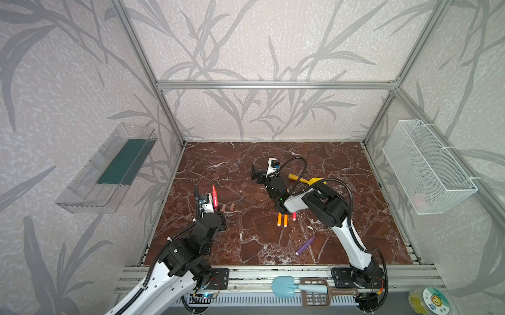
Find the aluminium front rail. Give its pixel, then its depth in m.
(238, 277), 0.762 m
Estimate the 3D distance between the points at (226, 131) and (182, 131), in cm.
27.6
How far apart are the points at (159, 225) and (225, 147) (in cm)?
54.9
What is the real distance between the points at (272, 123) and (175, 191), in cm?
66.6
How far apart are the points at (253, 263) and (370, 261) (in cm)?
43.8
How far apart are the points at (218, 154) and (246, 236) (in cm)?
52.7
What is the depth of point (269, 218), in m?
0.916
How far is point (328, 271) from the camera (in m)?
0.790
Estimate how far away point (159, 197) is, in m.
1.034
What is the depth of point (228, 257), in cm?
80.4
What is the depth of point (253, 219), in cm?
91.1
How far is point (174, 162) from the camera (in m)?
1.194
